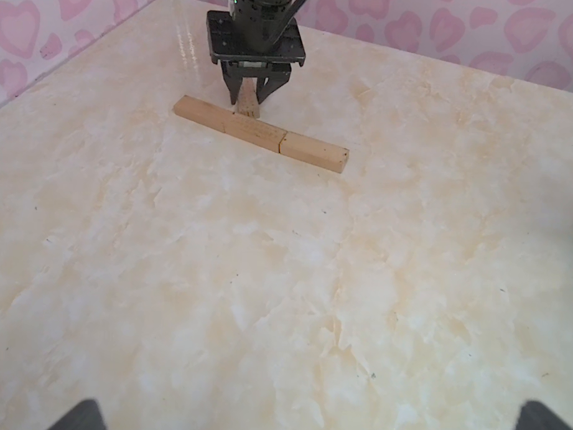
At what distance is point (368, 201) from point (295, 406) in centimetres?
20.2

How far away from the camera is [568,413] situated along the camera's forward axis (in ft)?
1.01

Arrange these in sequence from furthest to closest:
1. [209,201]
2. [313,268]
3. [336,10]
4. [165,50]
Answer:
1. [336,10]
2. [165,50]
3. [209,201]
4. [313,268]

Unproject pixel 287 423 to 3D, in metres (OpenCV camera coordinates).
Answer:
(0.002, 0.141, 0.316)

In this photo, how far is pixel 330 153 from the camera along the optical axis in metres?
0.46

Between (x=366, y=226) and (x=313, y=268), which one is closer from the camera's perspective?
(x=313, y=268)

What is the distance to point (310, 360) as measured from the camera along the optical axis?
343 mm

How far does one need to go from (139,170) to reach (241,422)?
28.0 centimetres

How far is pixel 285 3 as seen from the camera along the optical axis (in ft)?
1.27

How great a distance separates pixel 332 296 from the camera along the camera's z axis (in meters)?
0.37

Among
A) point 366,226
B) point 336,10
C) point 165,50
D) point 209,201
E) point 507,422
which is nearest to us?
point 507,422

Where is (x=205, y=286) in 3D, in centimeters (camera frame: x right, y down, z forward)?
(-7.2, 5.9, 38.7)

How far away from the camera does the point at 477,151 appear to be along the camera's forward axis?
0.47 meters

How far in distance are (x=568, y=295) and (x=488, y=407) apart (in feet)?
0.42

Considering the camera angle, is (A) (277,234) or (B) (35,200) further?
(B) (35,200)

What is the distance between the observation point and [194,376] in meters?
0.34

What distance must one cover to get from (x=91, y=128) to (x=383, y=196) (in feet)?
1.19

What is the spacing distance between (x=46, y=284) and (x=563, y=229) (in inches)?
19.46

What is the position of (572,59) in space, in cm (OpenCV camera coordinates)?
(40.7, -20.7, 56.0)

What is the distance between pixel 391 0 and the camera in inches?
24.41

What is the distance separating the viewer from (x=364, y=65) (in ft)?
1.92

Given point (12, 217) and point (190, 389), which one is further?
point (12, 217)

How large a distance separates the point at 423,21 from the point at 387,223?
0.37 meters
